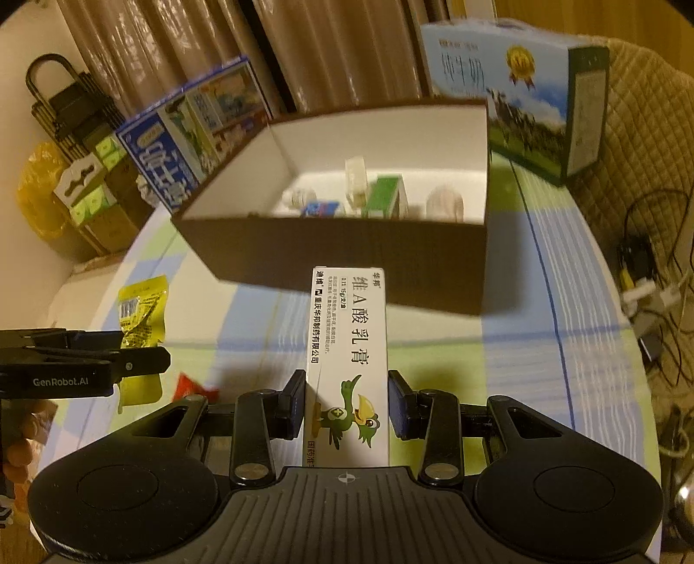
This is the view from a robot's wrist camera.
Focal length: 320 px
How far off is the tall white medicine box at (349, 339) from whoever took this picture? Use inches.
Around 5.6 in.
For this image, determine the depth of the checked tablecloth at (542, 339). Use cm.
26.1 cm from the camera.
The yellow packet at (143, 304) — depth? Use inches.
I'd say 9.0 in.
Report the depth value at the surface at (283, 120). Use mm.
The camera is 449 mm from the surface at (283, 120).
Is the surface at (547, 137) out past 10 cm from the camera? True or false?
True.
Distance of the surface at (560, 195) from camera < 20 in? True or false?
True.
